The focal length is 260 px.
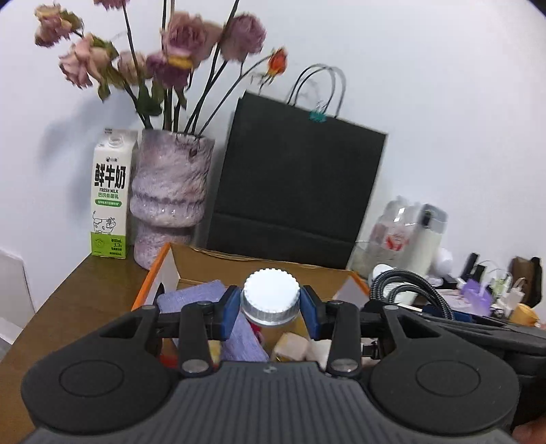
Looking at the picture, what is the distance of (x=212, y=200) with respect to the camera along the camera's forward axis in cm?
47.1

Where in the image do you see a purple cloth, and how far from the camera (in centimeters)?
(205,294), 32.2 centimeters

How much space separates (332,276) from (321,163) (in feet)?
0.661

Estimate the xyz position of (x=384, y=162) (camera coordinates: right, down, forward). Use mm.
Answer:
(258, -151, 524)

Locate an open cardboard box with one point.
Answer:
(259, 258)

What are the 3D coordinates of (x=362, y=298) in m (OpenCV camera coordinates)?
(0.154, 0.117, 0.399)

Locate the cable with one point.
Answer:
(418,280)

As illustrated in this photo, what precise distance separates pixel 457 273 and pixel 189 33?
943 millimetres

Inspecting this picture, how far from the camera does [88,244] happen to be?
0.495 m

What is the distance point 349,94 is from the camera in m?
0.464

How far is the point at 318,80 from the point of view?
44.9cm

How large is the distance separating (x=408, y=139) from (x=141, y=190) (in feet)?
1.864

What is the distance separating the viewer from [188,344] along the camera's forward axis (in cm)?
6.9

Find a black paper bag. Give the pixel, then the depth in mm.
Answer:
(296,181), 408 mm

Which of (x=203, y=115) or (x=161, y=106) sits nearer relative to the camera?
(x=161, y=106)

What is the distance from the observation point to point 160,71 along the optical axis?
0.790 ft

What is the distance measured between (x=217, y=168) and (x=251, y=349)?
13.13 inches

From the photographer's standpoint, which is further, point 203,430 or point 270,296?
point 270,296

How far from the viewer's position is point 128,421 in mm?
35

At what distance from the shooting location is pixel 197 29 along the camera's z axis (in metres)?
0.218

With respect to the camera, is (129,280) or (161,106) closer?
(161,106)

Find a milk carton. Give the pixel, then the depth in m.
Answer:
[111, 195], 0.376 m

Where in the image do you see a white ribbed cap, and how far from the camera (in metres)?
(271,290), 0.151 metres
